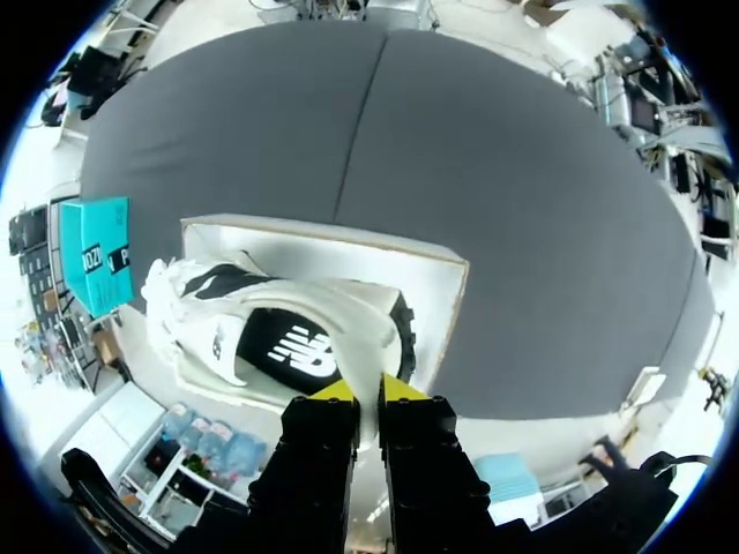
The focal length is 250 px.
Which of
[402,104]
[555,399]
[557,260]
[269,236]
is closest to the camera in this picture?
[269,236]

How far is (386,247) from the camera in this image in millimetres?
249

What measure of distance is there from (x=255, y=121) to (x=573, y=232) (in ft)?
1.846

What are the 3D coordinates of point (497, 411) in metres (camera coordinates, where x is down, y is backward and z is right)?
(0.280, -0.427, 0.277)

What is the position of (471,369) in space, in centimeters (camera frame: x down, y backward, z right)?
(15.7, -39.6, 18.4)

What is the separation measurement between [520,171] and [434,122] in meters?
0.148

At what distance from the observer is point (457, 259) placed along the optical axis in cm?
25.5

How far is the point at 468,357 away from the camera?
38.8 cm

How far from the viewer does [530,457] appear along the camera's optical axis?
1444 mm

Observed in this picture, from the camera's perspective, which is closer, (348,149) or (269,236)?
(269,236)

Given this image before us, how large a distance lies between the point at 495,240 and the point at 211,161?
19.34 inches

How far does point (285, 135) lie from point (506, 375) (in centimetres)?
57.1

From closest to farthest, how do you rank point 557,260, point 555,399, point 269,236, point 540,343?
point 269,236 < point 557,260 < point 540,343 < point 555,399

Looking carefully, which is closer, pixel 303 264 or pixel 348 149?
pixel 303 264

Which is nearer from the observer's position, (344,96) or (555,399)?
(344,96)

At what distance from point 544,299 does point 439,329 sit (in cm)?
23.2

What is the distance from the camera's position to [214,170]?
32.9 centimetres

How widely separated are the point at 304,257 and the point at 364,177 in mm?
148

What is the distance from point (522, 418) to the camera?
17.01 inches

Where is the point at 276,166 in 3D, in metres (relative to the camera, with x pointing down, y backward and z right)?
(-0.178, -0.323, -0.143)

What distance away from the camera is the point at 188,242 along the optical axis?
0.277 meters

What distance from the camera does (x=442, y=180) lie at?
311 mm

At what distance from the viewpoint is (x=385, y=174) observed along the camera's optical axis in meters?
0.316
